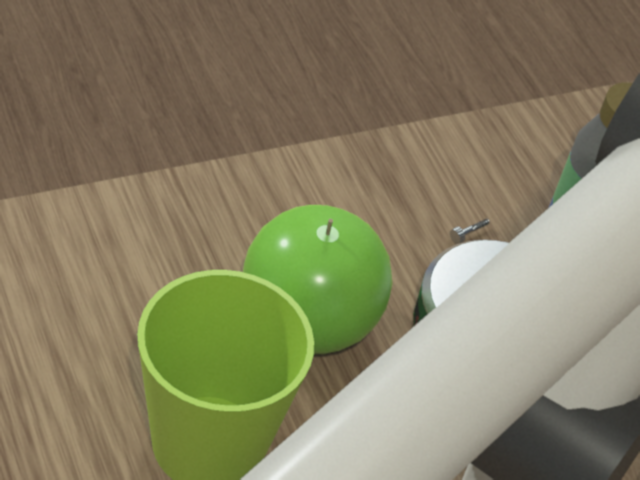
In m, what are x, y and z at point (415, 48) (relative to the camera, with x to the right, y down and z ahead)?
(0.147, -0.295, 2.333)

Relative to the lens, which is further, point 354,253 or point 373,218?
point 373,218

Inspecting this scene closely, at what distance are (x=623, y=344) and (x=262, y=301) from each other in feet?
0.747

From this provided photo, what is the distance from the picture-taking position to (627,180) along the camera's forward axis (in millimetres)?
513

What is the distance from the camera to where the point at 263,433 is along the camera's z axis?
2.325 feet

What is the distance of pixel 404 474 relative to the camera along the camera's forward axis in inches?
18.52

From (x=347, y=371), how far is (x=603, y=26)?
5.698 feet

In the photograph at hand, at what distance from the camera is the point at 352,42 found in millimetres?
2321

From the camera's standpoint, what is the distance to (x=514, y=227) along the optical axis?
2.944 feet

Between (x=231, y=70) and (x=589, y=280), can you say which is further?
(x=231, y=70)

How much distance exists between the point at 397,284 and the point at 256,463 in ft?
0.523

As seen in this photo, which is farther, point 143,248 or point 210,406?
point 143,248

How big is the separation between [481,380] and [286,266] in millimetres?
294

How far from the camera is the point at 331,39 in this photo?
231.8 cm

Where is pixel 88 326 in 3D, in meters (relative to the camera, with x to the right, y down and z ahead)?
(-0.123, 0.046, 0.804)

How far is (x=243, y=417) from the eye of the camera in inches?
26.84

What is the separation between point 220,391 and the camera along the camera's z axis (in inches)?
30.61

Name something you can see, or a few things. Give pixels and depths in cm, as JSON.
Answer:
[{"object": "bolt", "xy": [461, 234], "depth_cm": 87.6}]
